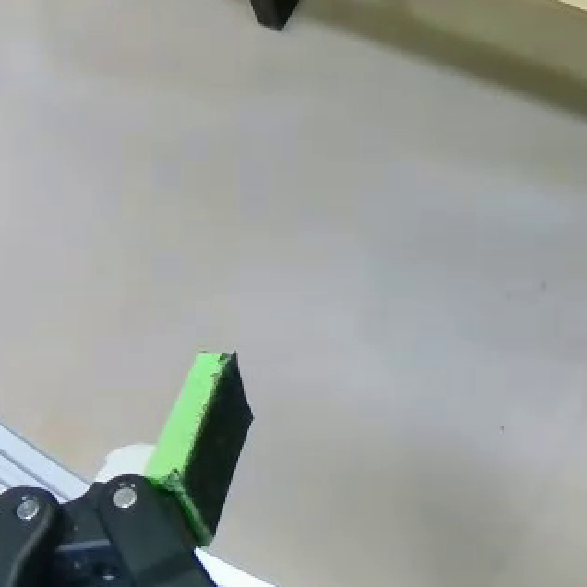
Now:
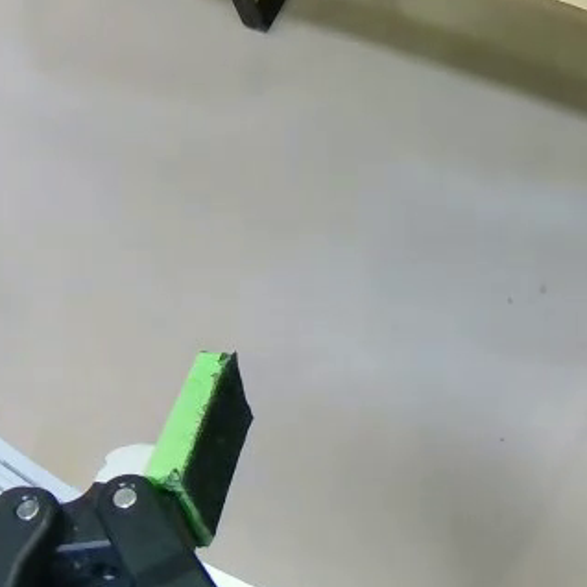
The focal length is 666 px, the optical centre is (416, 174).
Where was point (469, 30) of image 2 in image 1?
[477, 34]
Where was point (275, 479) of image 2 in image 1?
[280, 465]
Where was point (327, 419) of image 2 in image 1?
[332, 407]
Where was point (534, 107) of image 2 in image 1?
[538, 110]
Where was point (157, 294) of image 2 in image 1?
[167, 281]
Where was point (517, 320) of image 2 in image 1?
[519, 313]
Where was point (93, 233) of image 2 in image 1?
[104, 220]
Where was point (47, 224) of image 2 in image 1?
[57, 211]
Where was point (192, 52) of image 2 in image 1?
[207, 48]
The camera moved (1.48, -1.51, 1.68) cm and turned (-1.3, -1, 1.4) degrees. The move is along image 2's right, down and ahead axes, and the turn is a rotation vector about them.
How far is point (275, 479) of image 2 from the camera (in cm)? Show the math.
Same point in image 1: (280, 465)
Lens distortion: too large to triangulate
Estimated depth ≈ 44.5 cm
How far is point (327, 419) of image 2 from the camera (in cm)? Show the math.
Same point in image 1: (332, 407)
Lens distortion: too large to triangulate
Estimated depth ≈ 45.9 cm
